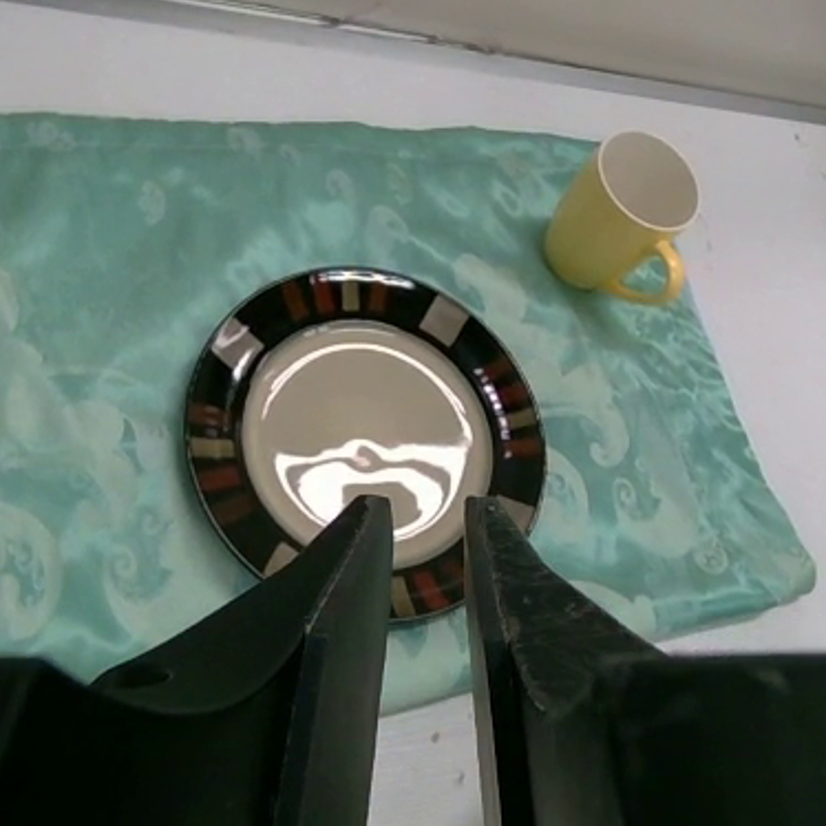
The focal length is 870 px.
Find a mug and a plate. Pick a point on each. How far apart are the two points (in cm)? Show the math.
Mug: at (628, 217), depth ≈ 56.0 cm
Plate: at (358, 438), depth ≈ 53.0 cm
Gap across the image ≈ 22.2 cm
Depth gap = 56.0 - 53.0 = 3.0 cm
Distance = sqrt(gap across the image^2 + depth gap^2) = sqrt(22.2^2 + 3.0^2) = 22.4 cm
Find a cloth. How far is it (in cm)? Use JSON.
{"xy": [32, 316], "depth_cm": 47.8}
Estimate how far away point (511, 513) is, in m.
0.538
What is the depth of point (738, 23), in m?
0.754
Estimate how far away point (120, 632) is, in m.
0.443
